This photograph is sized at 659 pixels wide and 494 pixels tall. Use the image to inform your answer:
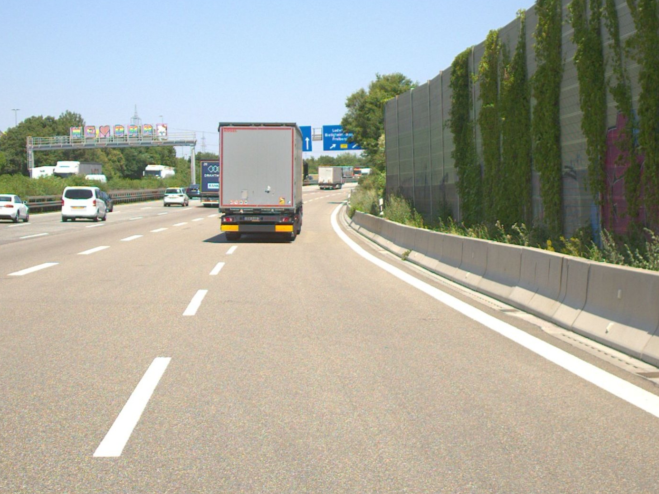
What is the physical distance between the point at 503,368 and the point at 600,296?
4381mm

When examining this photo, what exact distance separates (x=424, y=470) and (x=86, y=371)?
5.97 meters

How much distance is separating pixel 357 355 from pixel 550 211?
60.8 feet

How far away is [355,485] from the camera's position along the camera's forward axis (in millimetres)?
8860

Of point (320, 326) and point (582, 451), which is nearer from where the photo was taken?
point (582, 451)

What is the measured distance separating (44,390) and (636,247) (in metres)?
11.8

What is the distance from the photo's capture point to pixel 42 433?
35.2 feet

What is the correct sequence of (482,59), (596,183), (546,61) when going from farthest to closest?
1. (482,59)
2. (546,61)
3. (596,183)

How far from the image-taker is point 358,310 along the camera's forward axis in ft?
74.5

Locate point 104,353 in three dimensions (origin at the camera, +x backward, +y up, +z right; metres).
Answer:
(-16.35, -1.06, -2.26)

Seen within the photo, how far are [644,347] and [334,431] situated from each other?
238 inches

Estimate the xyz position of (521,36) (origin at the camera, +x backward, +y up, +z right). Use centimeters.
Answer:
(-3750, 482, 443)

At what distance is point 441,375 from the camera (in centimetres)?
1439

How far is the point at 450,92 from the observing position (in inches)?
2099

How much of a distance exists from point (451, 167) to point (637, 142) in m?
28.5

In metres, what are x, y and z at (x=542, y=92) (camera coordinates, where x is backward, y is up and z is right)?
(-34.50, 3.24, 4.51)

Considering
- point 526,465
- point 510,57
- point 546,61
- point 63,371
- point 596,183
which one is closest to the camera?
point 526,465

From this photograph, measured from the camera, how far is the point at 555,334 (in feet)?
61.4

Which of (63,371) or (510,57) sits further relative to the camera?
(510,57)

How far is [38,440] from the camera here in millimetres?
10312

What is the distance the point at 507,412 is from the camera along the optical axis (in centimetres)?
1192

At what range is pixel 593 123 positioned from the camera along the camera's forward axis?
96.4 ft
